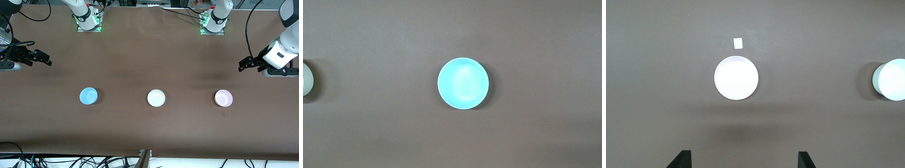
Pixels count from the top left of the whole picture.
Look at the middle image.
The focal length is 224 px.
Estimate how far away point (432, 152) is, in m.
0.597
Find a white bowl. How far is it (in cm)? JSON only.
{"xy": [303, 79], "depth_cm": 56.8}
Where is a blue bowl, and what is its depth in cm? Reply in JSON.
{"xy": [462, 83], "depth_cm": 55.2}
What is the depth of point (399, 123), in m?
0.594
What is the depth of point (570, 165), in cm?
56.7
